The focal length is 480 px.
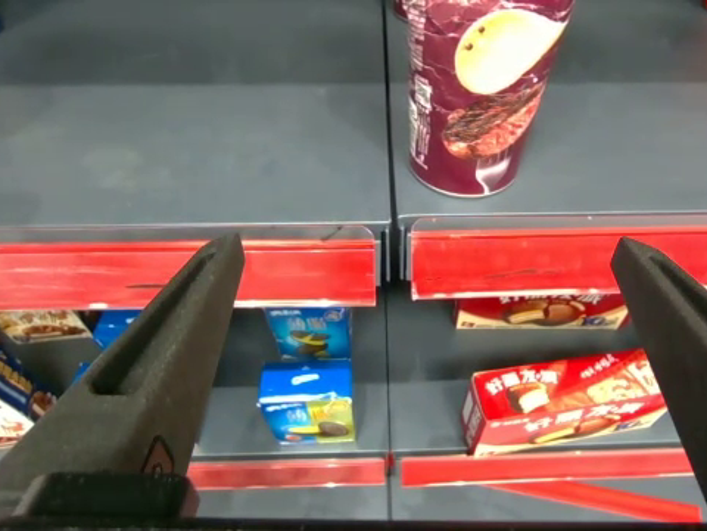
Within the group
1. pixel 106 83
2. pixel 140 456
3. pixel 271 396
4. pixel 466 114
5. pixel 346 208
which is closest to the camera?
pixel 140 456

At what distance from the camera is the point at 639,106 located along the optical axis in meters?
0.31

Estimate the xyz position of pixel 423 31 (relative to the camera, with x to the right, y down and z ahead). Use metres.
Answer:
(0.030, -0.102, 0.206)

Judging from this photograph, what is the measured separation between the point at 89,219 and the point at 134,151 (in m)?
0.06

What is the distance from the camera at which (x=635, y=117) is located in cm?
30.1

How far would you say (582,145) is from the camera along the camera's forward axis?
0.944 ft

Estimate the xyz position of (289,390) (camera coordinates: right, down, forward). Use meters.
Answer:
(-0.066, 0.130, 0.506)

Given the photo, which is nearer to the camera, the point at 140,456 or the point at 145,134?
the point at 140,456

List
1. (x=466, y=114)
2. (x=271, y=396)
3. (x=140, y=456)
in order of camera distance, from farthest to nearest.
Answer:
(x=271, y=396) → (x=466, y=114) → (x=140, y=456)

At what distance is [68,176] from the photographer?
0.32 m

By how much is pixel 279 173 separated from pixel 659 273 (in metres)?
0.25

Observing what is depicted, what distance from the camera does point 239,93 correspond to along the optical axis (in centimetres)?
36.7

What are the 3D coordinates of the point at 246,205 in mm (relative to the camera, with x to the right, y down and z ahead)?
(-65, -37, 300)

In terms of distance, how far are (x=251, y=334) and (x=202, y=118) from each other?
38.3 cm

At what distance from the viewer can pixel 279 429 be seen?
54.9cm

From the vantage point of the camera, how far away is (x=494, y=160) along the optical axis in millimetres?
246

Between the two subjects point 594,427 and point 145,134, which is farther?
point 594,427

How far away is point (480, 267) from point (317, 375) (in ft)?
0.98

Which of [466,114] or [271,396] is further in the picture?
[271,396]

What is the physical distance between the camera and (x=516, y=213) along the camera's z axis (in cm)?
25.7

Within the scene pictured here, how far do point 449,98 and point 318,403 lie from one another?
37.2cm

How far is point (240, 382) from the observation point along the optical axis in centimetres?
63.6

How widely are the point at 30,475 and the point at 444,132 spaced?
21.5cm
